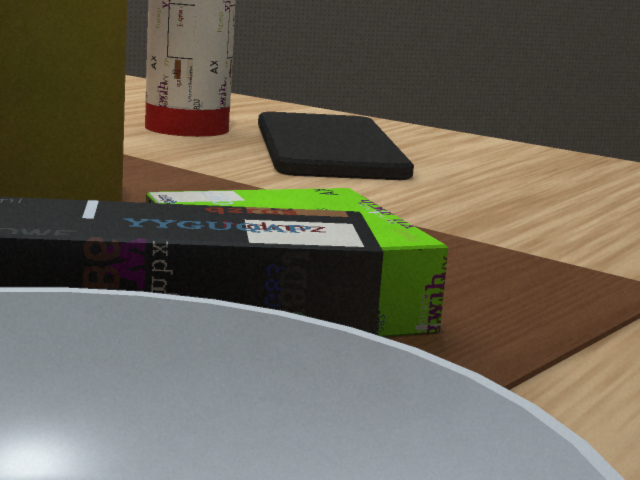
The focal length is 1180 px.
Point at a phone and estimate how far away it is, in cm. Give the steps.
Position in the image: (332, 147)
Edge pixels: (265, 142), (399, 149)
Apparent size = √((399 − 265)² + (149 − 142)²) = 134 px
Real size ≈ 6.9 cm
Depth = focal length × real size ÷ apparent size = 1180 × 6.9 ÷ 134 = 60.8 cm
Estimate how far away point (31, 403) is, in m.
0.242
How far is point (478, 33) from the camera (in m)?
3.489
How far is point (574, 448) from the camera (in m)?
0.195
